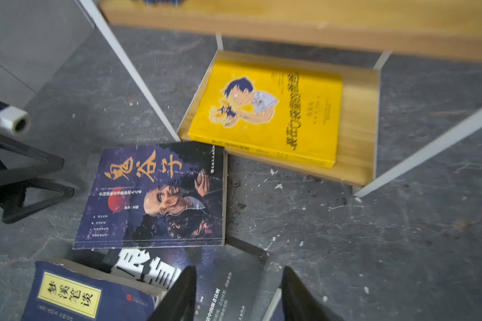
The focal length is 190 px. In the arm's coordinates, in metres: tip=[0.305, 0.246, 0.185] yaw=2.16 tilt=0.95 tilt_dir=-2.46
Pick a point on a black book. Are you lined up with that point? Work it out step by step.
Black book: at (231, 278)
Where the gripper would land if it went straight down: (255, 273)
Offset right in the image: about -0.029 m
Offset up in the image: about -0.005 m
Image right, in the arm's axes = (cos(yaw), sin(yaw)) = (cos(2.16), sin(2.16)) = (-0.556, 0.831)
Image up, in the arm's axes = (-sin(yaw), cos(yaw)) = (-0.831, -0.556)
Move = offset right * image right + offset up * image up = -0.029 * (-0.556, 0.831) + (-0.005) * (-0.831, -0.556) = (0.020, -0.021) m
Target = tip + move = (0.305, 0.246) + (0.020, -0.021) = (0.325, 0.225) m
Length of the move = sqrt(0.020^2 + (-0.021)^2) = 0.029 m
Lined up (within 0.02 m)? 0.029 >= 0.02, so no
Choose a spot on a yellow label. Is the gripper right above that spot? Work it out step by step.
Yellow label: at (69, 298)
Where the gripper would land if it went straight down: (255, 273)
Offset right in the image: about -0.229 m
Offset up in the image: about -0.029 m
Image right, in the arm's axes = (cos(yaw), sin(yaw)) = (cos(2.16), sin(2.16)) = (-0.556, 0.831)
Image up, in the arm's axes = (-sin(yaw), cos(yaw)) = (-0.831, -0.556)
Move = offset right * image right + offset up * image up = -0.229 * (-0.556, 0.831) + (-0.029) * (-0.831, -0.556) = (0.151, -0.174) m
Target = tip + move = (0.305, 0.246) + (0.151, -0.174) = (0.456, 0.072) m
Length of the move = sqrt(0.151^2 + (-0.174)^2) = 0.230 m
Lined up (within 0.02 m)? 0.230 >= 0.02, so no
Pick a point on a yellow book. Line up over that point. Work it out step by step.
Yellow book: at (271, 113)
Where the gripper would land if it went straight down: (255, 273)
Offset right in the image: about 0.032 m
Offset up in the image: about 0.197 m
Image right, in the arm's axes = (cos(yaw), sin(yaw)) = (cos(2.16), sin(2.16)) = (-0.556, 0.831)
Image up, in the arm's axes = (-sin(yaw), cos(yaw)) = (-0.831, -0.556)
Move = offset right * image right + offset up * image up = 0.032 * (-0.556, 0.831) + 0.197 * (-0.831, -0.556) = (-0.181, -0.083) m
Target = tip + move = (0.305, 0.246) + (-0.181, -0.083) = (0.124, 0.163) m
Length of the move = sqrt((-0.181)^2 + (-0.083)^2) = 0.199 m
Already lined up (within 0.02 m)? 0.199 >= 0.02, so no
